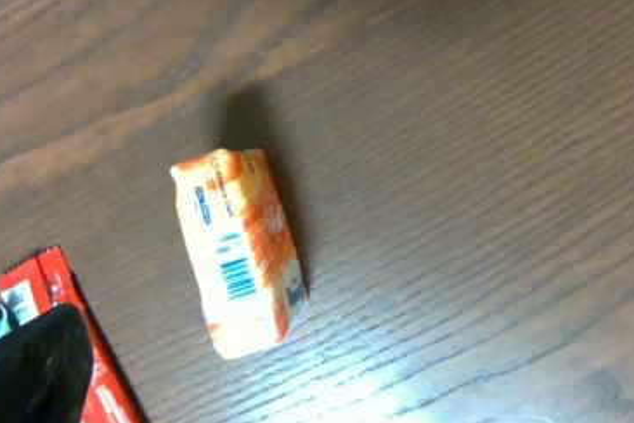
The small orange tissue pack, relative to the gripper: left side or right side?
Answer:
left
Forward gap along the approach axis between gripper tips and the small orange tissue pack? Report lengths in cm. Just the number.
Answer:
9.8
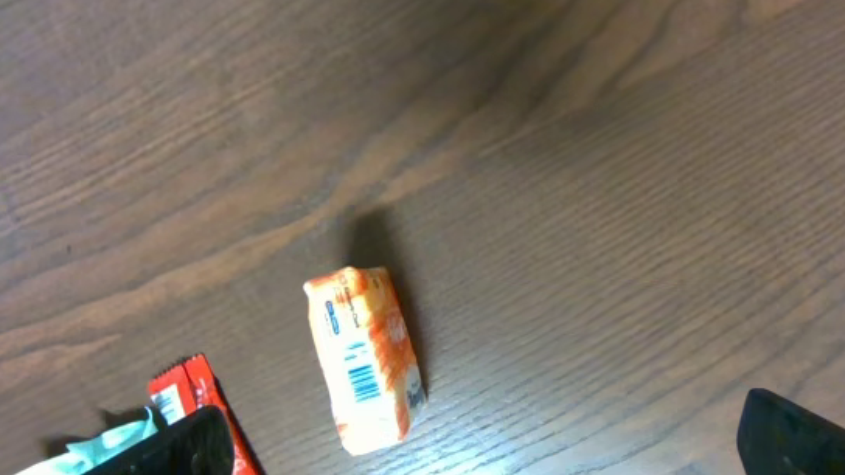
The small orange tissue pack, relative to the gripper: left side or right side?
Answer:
left
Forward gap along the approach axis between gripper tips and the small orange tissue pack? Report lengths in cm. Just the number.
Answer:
9.7
